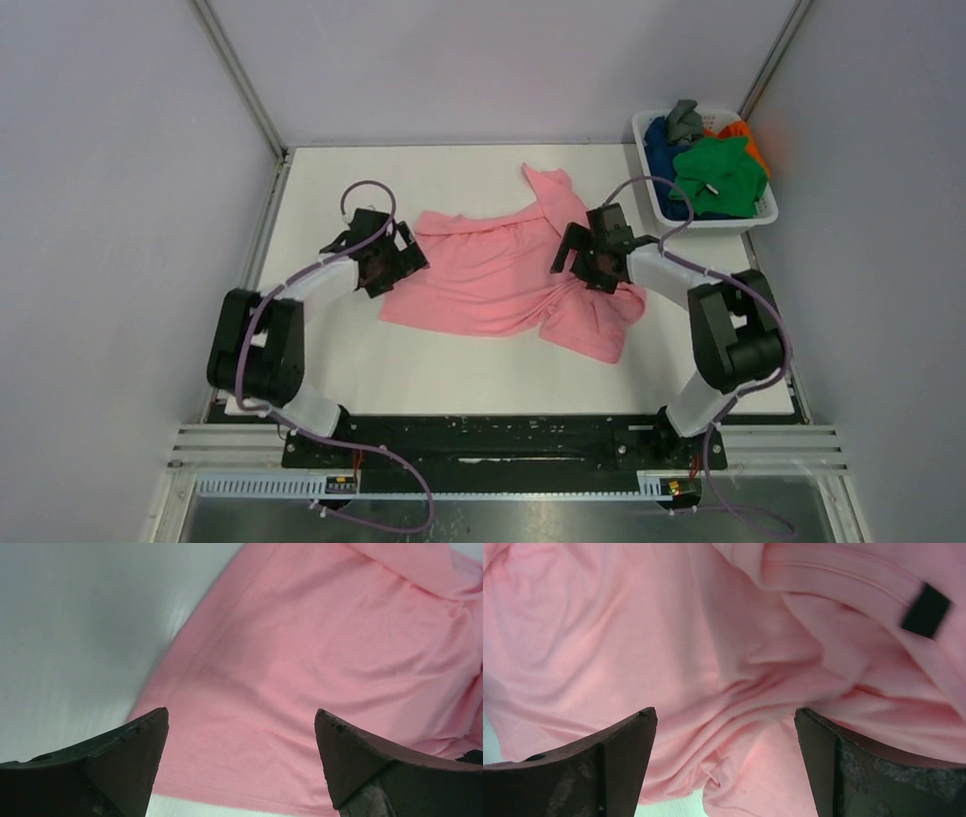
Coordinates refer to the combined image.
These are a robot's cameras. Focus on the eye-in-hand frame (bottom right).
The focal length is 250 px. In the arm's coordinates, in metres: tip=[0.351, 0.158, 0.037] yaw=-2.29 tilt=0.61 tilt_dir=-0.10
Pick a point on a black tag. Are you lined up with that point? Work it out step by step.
Black tag: pixel (926, 610)
Going straight down, the gripper lands at: (741, 693)
Gap right in the picture ≈ 0.095 m
Gap up in the picture ≈ 0.060 m
Picture right, in the arm's axes = (cos(yaw), sin(yaw)) = (cos(-2.29), sin(-2.29)) = (-0.659, -0.752)
Picture up, in the arm's axes = (-sin(yaw), cos(yaw)) = (0.752, -0.659)
Move = gap right · picture right + gap up · picture up = 0.095 · (-0.659, -0.752) + 0.060 · (0.752, -0.659) = (-0.017, -0.111) m
New position = tip + move = (0.351, 0.158) + (-0.017, -0.111) = (0.334, 0.047) m
Distance to move = √((-0.017)² + (-0.111)²) = 0.112 m
Lined up (within 0.02 m)? 0.112 ≥ 0.02, so no
